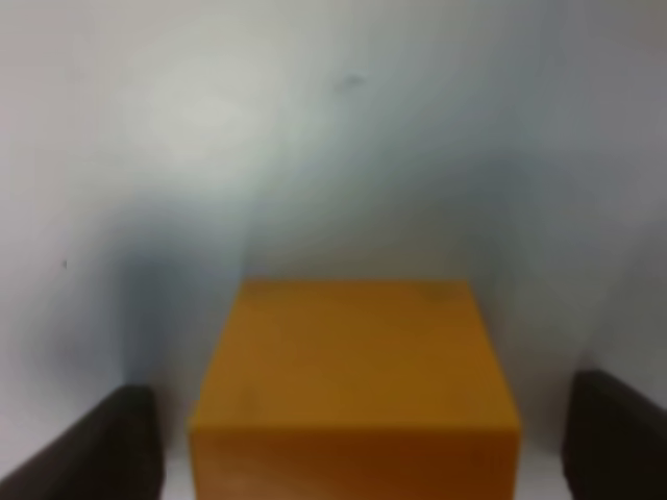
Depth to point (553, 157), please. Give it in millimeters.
100 mm

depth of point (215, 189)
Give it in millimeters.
105 mm

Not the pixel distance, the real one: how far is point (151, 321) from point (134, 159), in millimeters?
30 mm

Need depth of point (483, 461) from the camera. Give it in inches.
3.1 in

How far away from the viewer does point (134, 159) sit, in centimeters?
10.4 cm

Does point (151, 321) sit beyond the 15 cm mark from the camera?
no

